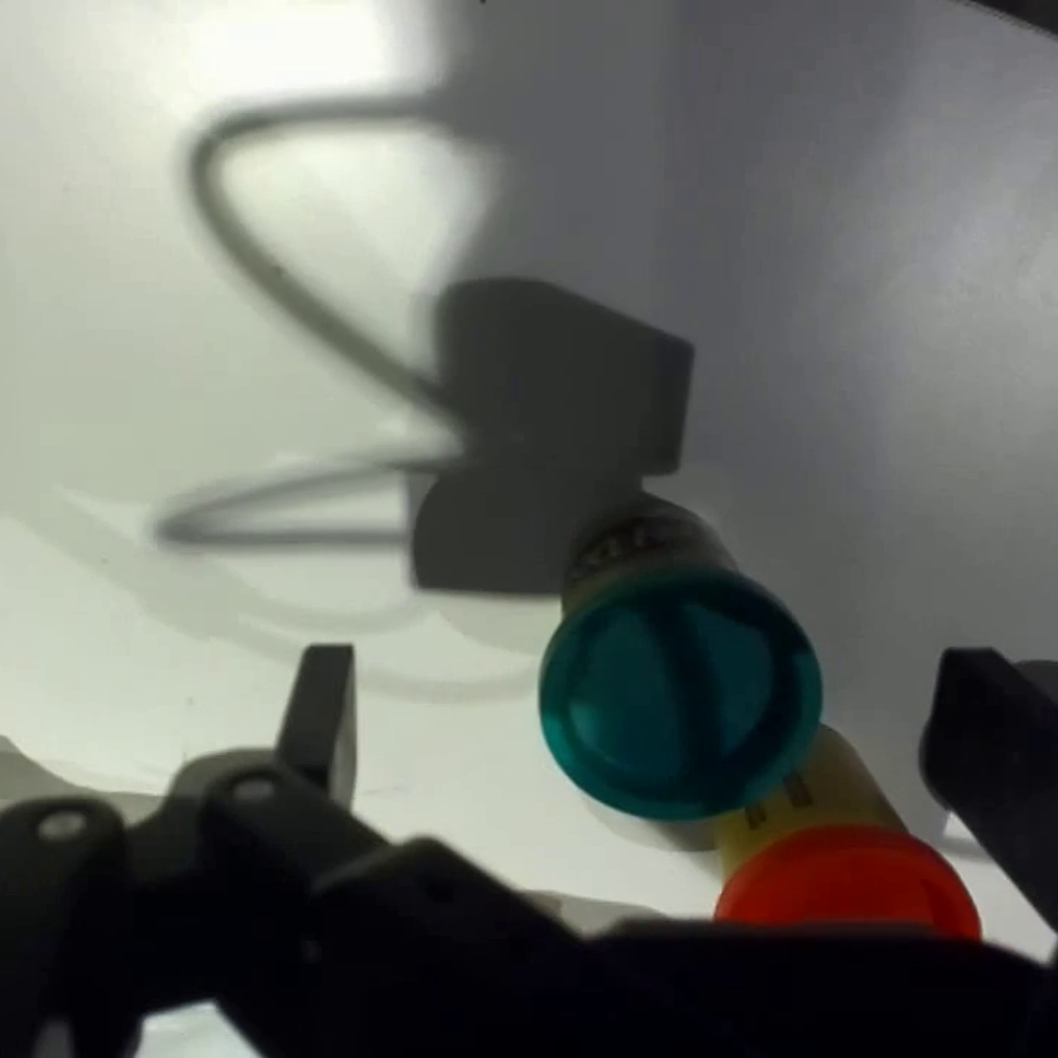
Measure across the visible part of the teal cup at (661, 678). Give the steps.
Physical size ≈ 5.1 cm
Opposite edges: (565, 771), (758, 586)
Size in pixels = √((758 − 565)² + (771 − 586)²) = 267 px
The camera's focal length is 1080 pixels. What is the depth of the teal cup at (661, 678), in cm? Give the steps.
Depth = focal length × physical size / size in pixels = 1080 × 5.1 / 267 = 20.6 cm
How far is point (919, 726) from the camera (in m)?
0.26
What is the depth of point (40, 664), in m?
0.27
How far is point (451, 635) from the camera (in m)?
0.26
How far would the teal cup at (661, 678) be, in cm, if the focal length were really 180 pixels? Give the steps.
Depth = focal length × physical size / size in pixels = 180 × 5.1 / 267 = 3.4 cm
